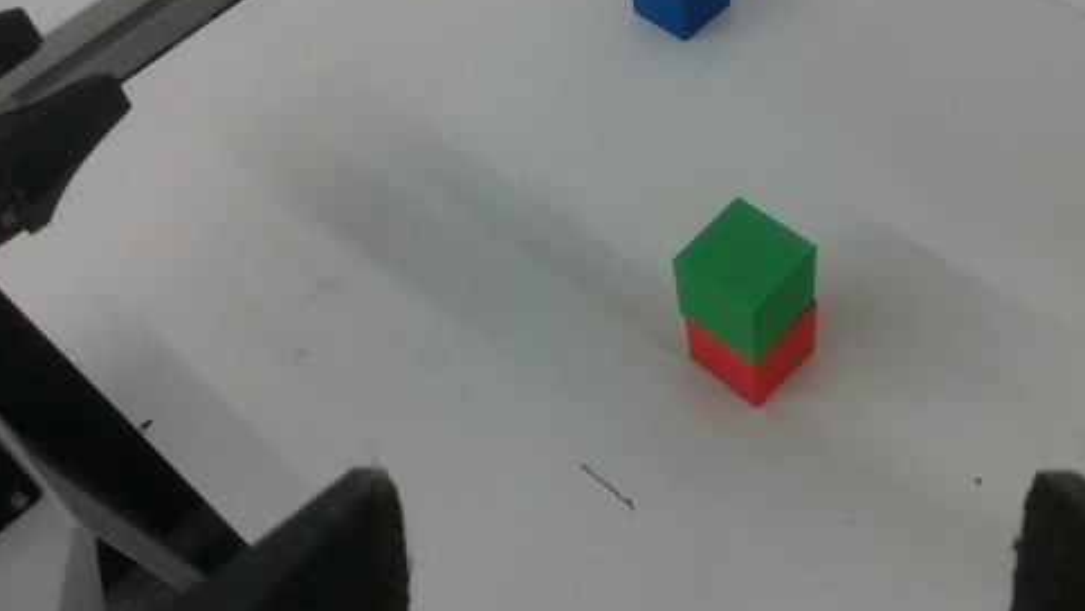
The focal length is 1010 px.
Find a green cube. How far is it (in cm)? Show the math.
Location: (744, 266)
Endpoints: (706, 331), (781, 225)
Span in the image = sqrt((781 - 706)^2 + (331 - 225)^2) = 130 px
Physical span: about 6.5 cm
Distance = focal length * physical span / span in the image = 1010 * 6.5 / 130 = 50.5 cm
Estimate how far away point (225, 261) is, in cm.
63.4
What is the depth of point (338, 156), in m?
0.677
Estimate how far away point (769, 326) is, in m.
0.488
